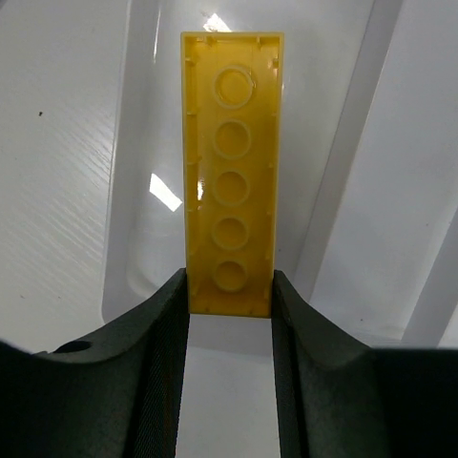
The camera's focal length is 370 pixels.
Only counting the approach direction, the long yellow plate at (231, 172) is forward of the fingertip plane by 11 millimeters.
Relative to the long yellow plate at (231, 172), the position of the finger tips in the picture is lower.
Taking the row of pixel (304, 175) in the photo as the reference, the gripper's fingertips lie below it.
